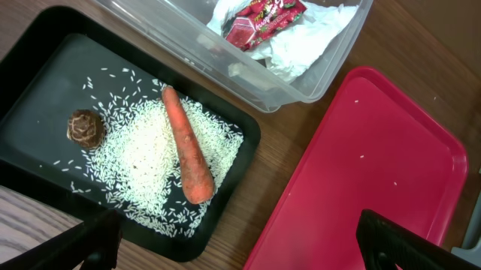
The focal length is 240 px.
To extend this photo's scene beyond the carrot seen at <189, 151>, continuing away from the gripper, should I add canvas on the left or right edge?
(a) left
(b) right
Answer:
(a)
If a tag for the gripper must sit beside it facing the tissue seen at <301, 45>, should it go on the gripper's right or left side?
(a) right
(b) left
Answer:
(a)
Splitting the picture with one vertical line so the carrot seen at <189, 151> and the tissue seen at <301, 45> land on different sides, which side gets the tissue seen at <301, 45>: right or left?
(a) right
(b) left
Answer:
(a)
